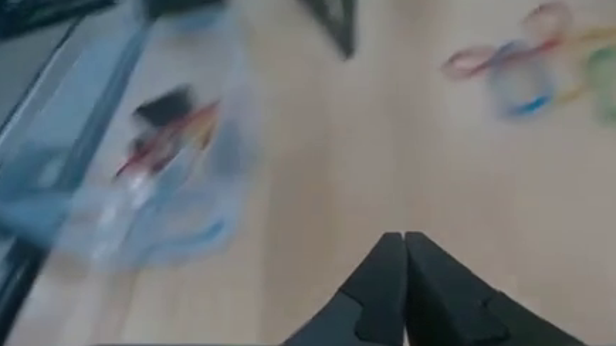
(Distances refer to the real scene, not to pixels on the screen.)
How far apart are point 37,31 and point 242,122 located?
55.0cm

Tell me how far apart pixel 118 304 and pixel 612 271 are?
11.87 inches

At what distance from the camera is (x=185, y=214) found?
35.4cm

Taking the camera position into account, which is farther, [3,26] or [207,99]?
[3,26]

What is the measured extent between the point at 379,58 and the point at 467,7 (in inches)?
4.33

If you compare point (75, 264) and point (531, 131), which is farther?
point (75, 264)

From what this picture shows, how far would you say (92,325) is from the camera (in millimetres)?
312

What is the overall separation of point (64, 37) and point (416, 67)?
562mm

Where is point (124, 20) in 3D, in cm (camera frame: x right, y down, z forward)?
(-25.7, -21.5, 68.8)

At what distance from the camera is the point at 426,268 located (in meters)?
0.086

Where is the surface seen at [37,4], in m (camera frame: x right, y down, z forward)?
(-0.415, -0.260, 0.768)

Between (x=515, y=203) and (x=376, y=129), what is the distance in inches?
4.98

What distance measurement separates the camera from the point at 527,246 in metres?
0.248

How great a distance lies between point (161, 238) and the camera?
342mm

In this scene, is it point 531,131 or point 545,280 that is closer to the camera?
point 545,280

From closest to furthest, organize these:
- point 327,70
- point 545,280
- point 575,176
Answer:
point 545,280, point 575,176, point 327,70

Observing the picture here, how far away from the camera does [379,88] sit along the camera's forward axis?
396mm

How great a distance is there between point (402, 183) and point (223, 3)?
389mm

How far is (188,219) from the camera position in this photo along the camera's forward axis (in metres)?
0.349

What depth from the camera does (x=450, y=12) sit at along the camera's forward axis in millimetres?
450

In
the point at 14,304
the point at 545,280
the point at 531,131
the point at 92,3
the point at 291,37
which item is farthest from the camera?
the point at 92,3

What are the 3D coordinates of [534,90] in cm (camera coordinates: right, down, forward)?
(17.2, -6.3, 33.5)

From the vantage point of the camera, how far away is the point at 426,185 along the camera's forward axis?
0.303m
